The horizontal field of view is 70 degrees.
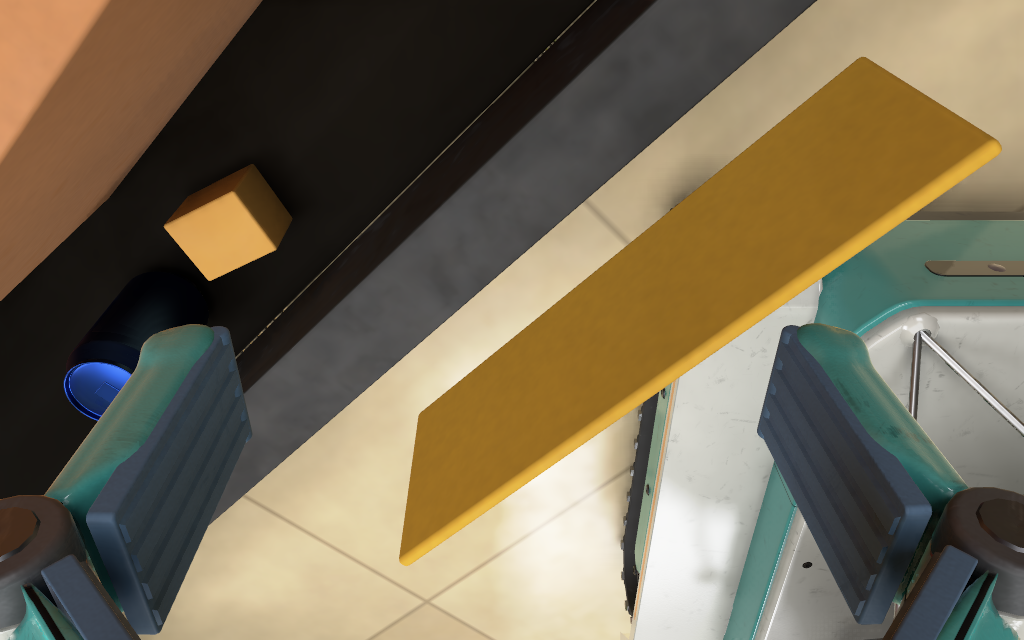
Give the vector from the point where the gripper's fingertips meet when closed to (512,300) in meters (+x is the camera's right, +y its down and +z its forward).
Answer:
(0.001, -0.030, 0.607)

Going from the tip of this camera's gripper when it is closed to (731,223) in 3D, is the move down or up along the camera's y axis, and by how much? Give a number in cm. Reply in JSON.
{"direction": "up", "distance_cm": 4.2}

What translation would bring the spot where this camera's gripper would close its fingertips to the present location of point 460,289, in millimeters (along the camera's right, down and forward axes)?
(-33, -30, 342)

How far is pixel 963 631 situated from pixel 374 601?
1025 mm

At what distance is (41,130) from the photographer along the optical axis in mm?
210

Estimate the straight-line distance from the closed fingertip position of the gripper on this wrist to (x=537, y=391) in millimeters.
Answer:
126

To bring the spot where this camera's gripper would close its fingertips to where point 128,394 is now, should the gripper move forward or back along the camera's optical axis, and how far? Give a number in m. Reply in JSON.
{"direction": "back", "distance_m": 0.025}

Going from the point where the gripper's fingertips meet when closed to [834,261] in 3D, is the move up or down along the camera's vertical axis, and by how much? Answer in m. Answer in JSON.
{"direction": "up", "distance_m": 0.026}

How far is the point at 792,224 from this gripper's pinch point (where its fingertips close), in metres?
0.119

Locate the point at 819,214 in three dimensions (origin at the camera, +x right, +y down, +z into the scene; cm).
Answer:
(8.6, -3.0, 20.7)

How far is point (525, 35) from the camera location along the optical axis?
486mm

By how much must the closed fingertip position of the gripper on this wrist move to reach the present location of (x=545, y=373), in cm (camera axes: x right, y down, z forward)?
(1.3, 0.9, 12.9)

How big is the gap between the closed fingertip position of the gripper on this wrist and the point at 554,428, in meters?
0.107

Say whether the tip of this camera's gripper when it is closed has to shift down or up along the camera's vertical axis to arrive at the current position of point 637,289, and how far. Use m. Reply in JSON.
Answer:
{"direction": "up", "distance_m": 0.021}

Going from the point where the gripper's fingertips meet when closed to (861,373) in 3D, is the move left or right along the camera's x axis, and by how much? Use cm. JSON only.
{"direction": "right", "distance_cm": 5.7}

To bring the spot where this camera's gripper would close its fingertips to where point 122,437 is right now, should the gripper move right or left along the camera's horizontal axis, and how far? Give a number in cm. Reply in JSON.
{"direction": "left", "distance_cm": 5.3}

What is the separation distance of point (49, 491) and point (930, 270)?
1.893ft

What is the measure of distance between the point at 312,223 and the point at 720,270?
40.2 centimetres

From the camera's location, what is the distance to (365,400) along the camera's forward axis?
81.3 centimetres

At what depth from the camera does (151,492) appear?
9.9 cm
